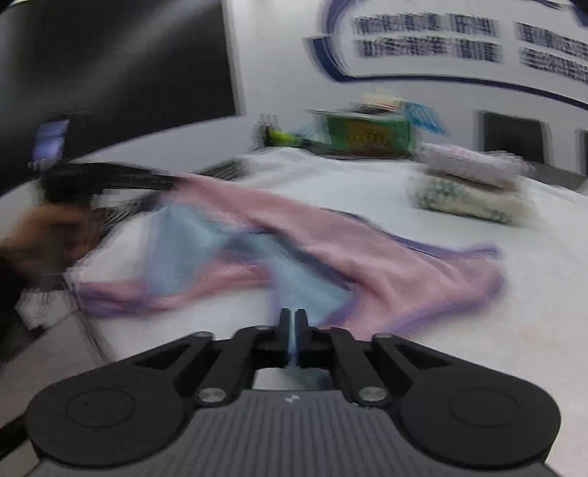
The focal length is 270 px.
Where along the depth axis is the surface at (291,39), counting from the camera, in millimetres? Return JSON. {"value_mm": 2380}
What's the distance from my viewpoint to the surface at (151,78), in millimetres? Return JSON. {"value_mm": 1654}
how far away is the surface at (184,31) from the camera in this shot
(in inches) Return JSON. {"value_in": 67.5}
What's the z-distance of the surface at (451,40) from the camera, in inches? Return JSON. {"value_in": 63.6}
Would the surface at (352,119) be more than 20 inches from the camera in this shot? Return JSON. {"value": true}
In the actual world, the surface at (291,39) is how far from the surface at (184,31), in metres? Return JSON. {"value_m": 1.216}
